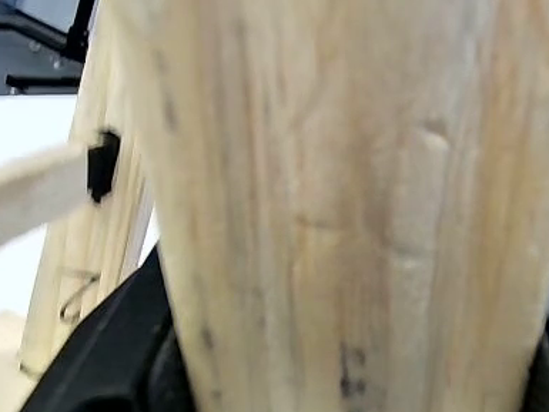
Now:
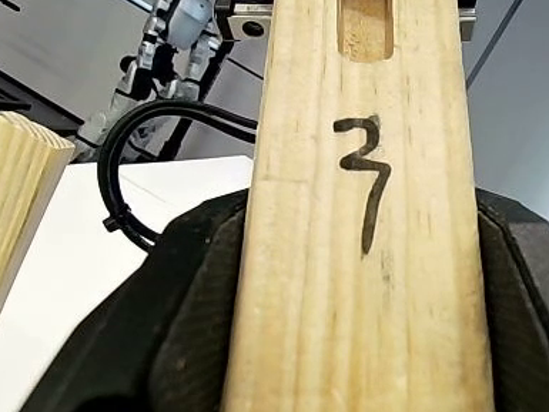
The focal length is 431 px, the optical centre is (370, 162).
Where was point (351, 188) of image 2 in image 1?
moved
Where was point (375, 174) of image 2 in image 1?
moved
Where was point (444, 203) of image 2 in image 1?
moved
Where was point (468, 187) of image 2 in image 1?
moved
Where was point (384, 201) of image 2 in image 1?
moved
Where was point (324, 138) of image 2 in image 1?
moved
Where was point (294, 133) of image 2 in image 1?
moved
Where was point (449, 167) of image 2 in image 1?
moved
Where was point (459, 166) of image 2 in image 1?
moved
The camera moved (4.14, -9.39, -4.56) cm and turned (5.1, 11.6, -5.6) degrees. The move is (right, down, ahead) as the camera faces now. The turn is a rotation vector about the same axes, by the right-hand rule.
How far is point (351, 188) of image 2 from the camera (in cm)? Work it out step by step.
Match in image 1: it moved, so can't triangulate
Depth by eye ≈ 7.4 cm
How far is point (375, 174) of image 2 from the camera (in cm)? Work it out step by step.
Match in image 1: it moved, so can't triangulate
Depth by eye ≈ 7.5 cm
